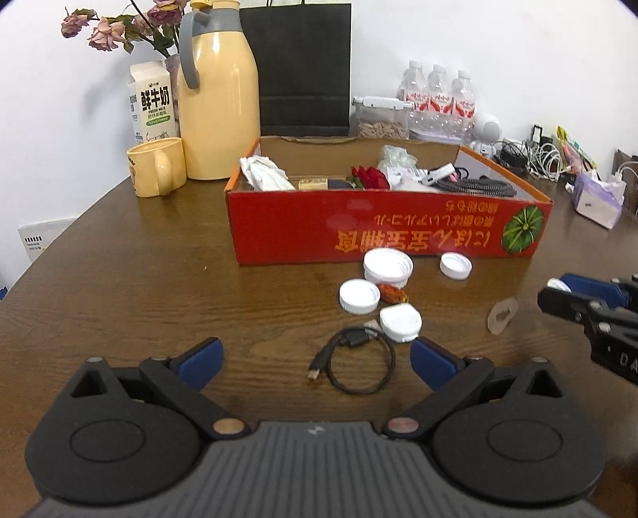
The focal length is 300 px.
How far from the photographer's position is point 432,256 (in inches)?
10.89

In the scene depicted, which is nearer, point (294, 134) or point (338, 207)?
point (338, 207)

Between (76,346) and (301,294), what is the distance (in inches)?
7.60

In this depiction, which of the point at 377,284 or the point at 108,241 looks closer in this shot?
the point at 377,284

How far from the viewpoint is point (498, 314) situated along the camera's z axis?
0.686 feet

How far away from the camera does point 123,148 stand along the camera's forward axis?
639mm

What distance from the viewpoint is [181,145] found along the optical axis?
425 millimetres

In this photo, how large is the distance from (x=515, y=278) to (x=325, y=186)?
0.725 feet

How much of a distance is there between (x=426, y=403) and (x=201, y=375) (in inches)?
3.56

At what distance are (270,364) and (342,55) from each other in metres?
0.55

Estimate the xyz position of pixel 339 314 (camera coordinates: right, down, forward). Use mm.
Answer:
(16, 35, 215)

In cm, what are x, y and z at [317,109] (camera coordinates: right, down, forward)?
(0.1, -30.8, 53.0)

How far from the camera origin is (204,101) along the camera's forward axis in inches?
15.00

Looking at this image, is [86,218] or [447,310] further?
[86,218]

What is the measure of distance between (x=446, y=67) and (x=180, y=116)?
0.61 m

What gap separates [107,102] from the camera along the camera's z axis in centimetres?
55.6

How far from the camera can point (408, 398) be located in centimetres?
15.7

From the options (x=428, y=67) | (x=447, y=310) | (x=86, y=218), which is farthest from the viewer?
(x=428, y=67)

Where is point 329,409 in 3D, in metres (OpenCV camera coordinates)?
(0.007, 0.080, 0.153)

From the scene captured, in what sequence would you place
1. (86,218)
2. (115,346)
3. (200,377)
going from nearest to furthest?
(200,377)
(115,346)
(86,218)

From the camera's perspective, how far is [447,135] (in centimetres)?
56.2

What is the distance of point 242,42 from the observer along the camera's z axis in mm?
370

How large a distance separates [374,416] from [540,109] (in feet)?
3.08
